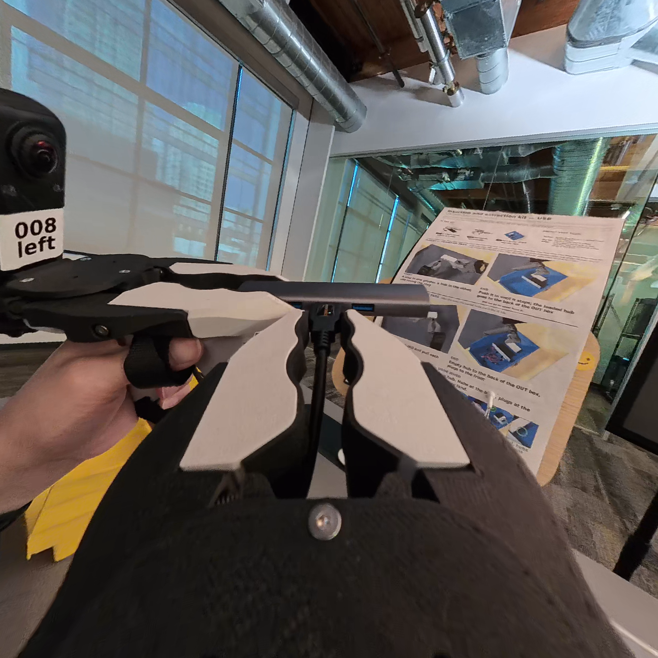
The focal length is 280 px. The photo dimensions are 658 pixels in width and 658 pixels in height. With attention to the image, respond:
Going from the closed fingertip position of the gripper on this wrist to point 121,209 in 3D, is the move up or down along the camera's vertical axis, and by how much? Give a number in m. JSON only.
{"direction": "up", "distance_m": 0.994}

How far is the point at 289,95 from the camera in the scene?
3.063m

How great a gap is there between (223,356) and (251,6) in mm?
2835

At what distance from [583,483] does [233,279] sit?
2824 millimetres

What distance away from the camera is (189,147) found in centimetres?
255.3

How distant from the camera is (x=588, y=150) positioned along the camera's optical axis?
283.6 cm

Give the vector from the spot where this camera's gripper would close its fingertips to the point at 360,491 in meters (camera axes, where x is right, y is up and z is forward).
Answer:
(0.039, -0.205, 0.191)

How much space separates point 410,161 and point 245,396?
169.05 inches

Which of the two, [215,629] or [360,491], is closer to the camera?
[215,629]

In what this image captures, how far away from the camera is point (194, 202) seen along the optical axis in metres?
2.726

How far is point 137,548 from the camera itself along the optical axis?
5.0 centimetres

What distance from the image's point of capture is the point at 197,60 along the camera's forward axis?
2.404 m

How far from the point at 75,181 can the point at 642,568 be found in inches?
164.09

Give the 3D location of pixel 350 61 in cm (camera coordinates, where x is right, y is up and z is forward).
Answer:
(23.5, 299.0, 308.2)

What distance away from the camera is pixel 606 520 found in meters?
1.633

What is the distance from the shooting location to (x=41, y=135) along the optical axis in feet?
0.430

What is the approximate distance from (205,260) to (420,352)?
1.163 feet

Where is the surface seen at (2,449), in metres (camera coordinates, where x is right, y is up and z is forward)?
(-0.167, -0.062, 0.141)

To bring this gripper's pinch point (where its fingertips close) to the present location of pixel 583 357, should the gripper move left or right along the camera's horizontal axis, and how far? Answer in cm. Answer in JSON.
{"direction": "right", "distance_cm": 32.0}

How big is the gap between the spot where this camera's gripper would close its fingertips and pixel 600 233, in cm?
52.2

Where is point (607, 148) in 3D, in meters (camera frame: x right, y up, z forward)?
(2.864, 1.854, 2.842)

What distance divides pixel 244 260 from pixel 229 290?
341.9cm

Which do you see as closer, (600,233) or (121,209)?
(600,233)

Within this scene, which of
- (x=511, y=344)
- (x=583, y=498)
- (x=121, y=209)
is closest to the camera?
(x=511, y=344)

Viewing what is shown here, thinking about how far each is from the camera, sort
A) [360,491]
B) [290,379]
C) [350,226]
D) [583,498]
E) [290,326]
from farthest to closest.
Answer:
[350,226] > [583,498] > [360,491] > [290,326] > [290,379]

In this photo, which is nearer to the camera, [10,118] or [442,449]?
[442,449]

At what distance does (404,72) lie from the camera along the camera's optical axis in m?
2.760
